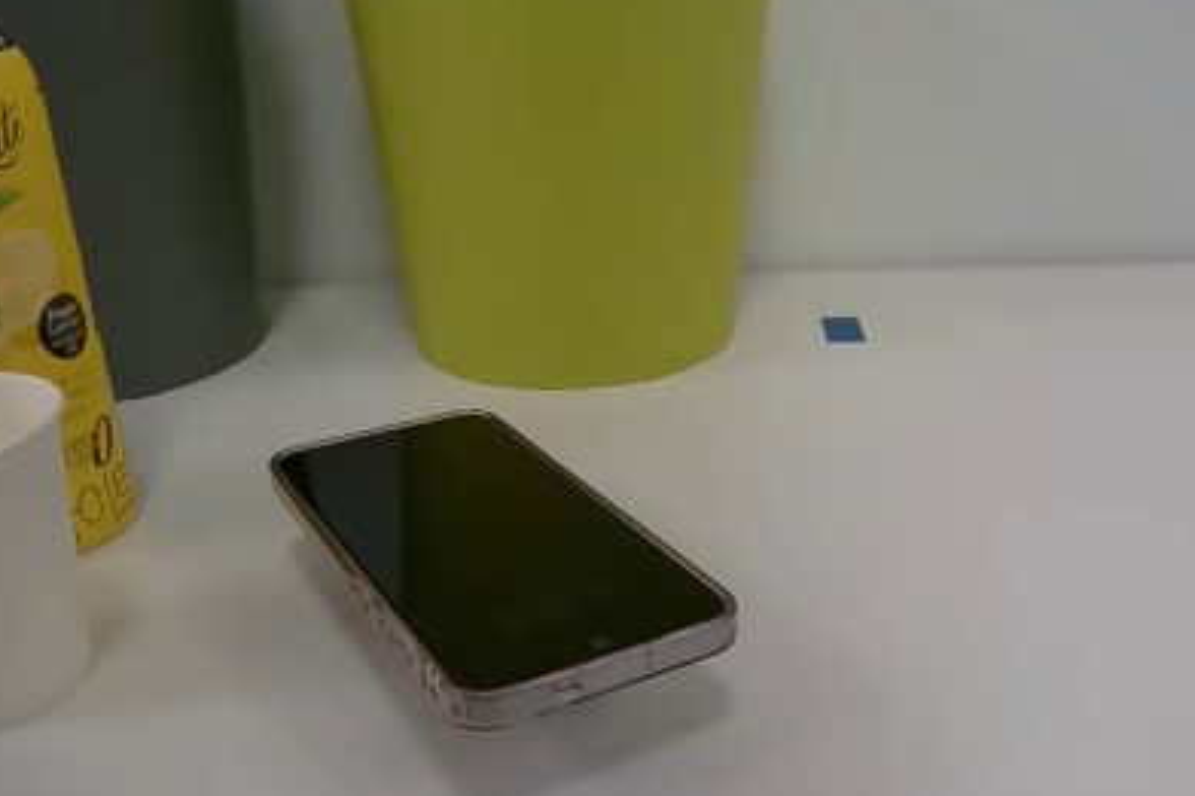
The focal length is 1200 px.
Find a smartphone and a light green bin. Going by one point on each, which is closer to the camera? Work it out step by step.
Smartphone: pixel (498, 577), depth ≈ 31.5 cm
Light green bin: pixel (559, 65), depth ≈ 46.4 cm
Depths: 31.5 < 46.4
Closer to the camera: smartphone
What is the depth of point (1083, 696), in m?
0.33
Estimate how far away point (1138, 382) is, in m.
0.53
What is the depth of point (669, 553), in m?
0.32
